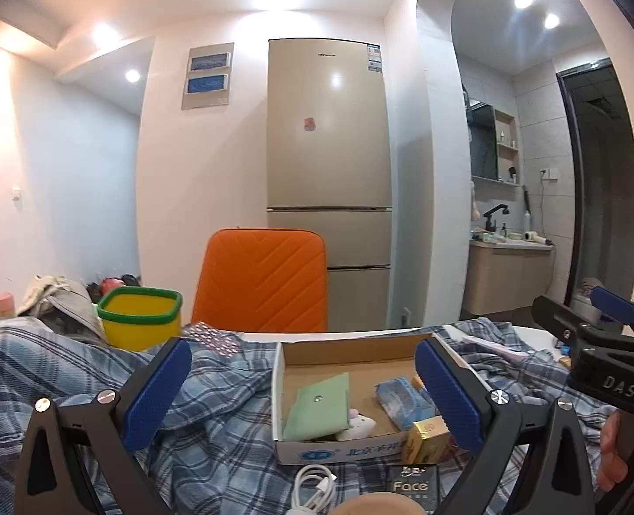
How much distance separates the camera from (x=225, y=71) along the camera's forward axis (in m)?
1.360

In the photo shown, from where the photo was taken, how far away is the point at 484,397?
0.205 ft

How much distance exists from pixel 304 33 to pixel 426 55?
0.859 metres

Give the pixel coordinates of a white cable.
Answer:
[309, 495]

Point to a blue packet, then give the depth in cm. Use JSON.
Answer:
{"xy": [403, 399], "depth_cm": 25.8}

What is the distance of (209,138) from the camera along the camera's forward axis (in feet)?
4.725

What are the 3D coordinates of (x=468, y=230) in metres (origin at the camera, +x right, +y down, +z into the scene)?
(0.789, -0.142, 1.238)

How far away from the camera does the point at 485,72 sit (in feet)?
4.946

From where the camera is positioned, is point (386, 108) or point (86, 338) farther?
point (386, 108)

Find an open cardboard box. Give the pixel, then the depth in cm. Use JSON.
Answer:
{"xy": [331, 351], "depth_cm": 37.1}

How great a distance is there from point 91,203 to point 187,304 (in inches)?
75.66

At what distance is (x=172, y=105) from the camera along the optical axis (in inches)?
53.69

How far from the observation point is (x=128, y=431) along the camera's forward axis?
0.161 ft

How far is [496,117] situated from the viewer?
1.543m

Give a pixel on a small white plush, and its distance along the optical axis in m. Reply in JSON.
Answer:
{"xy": [359, 425], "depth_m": 0.223}

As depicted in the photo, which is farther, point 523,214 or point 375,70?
point 523,214

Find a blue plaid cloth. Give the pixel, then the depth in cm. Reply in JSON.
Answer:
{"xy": [217, 425], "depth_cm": 21.7}

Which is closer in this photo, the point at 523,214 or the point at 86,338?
the point at 86,338

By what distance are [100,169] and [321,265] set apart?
3089mm

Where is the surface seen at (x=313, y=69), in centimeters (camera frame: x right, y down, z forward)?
(-0.7, -81.8, 96.3)

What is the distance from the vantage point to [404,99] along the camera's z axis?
4.516ft

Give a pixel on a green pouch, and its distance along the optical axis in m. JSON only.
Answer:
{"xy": [320, 406], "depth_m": 0.253}

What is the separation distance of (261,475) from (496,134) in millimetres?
2241
